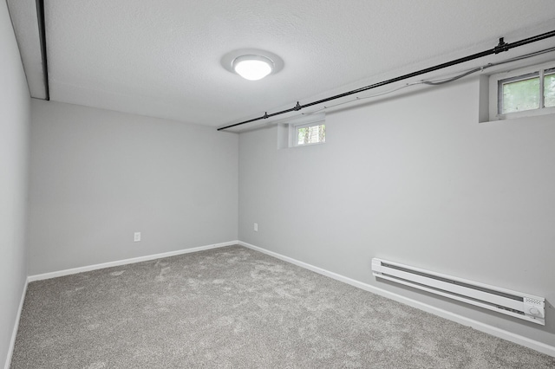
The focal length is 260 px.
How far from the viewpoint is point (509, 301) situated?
79.7 inches

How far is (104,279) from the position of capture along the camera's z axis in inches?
127

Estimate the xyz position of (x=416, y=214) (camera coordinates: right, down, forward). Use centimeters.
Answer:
(140, 30, 262)

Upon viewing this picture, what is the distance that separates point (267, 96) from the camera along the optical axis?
299 cm

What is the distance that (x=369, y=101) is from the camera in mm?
2961

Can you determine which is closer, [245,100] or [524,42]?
[524,42]

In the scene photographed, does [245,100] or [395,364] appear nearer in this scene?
[395,364]

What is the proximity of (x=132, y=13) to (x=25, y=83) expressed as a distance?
73.3 inches

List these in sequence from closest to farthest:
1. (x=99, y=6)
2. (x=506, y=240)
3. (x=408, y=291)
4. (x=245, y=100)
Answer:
(x=99, y=6), (x=506, y=240), (x=408, y=291), (x=245, y=100)

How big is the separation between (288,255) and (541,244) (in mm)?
2845

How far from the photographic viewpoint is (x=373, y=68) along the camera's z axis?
7.22 feet

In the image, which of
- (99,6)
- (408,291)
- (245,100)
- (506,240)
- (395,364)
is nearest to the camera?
(99,6)

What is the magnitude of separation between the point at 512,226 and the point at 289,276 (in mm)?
2322

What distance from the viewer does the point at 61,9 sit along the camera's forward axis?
148 centimetres

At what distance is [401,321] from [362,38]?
233 cm

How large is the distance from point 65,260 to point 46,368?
211 centimetres

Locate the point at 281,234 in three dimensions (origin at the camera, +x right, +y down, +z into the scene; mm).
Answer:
(62, 796, 4176)

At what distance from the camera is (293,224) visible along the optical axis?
3.97 metres

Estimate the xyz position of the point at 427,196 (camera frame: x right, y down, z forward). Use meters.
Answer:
(1.46, 0.11, 2.55)

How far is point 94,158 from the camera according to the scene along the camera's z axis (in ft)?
11.8

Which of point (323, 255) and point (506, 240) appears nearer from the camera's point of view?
point (506, 240)

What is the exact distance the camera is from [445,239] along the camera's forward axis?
243 cm

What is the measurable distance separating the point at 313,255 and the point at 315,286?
1.97 feet
